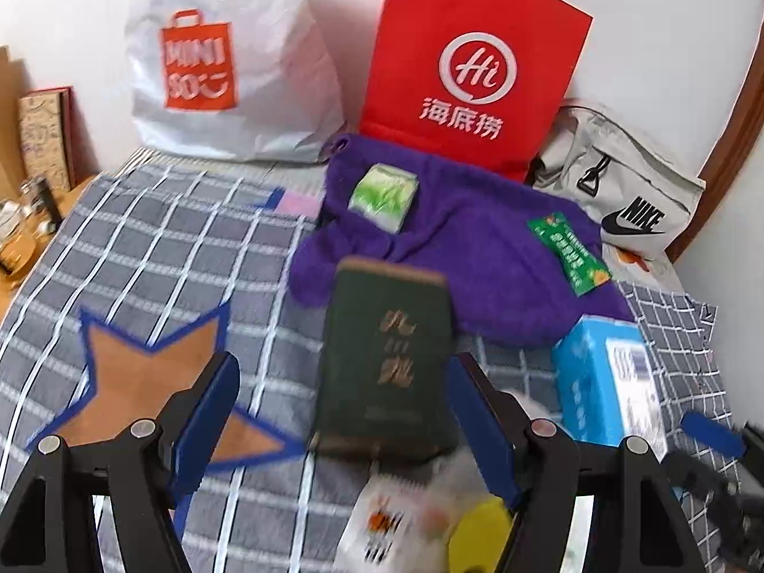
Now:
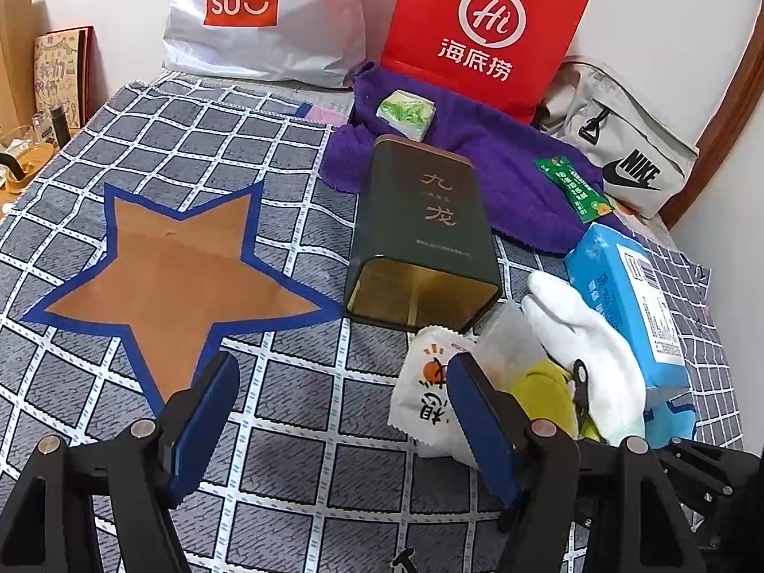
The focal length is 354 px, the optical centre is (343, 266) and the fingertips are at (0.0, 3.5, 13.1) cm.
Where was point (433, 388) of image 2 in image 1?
[378, 534]
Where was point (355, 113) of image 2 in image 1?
[326, 208]
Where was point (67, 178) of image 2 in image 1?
[45, 297]
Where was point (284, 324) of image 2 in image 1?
[252, 461]
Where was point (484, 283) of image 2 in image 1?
[433, 444]
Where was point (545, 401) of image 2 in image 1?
[487, 536]
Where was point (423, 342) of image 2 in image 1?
[372, 494]
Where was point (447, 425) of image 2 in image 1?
[389, 564]
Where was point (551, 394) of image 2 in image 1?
[493, 529]
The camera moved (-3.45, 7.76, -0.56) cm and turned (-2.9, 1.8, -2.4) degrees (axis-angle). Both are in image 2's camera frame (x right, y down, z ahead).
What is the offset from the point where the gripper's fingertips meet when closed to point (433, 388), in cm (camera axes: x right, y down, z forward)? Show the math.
In image 1: (378, 534)
Lens distortion: too large to triangulate
Depth ≈ 15.7 cm
Right of the camera ≈ 4.3 cm
Down from the camera ≈ 5.8 cm
From the fingertips = (right, down, depth) - fingertips = (4.3, 5.8, 15.7) - (0.0, 3.5, 13.1) = (4.3, 2.3, 2.6) cm
If I closed now, would that point be between the fingertips? no
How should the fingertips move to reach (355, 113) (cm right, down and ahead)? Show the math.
In image 1: (326, 208)
Lens distortion: too large to triangulate
Depth ≈ 31.2 cm
Right of the camera ≈ 1.2 cm
Down from the camera ≈ -14.5 cm
From the fingertips = (right, down, depth) - fingertips = (1.2, -14.5, 31.2) - (0.0, 3.5, 13.1) = (1.2, -18.0, 18.1) cm
If I closed now, would that point be between the fingertips? no
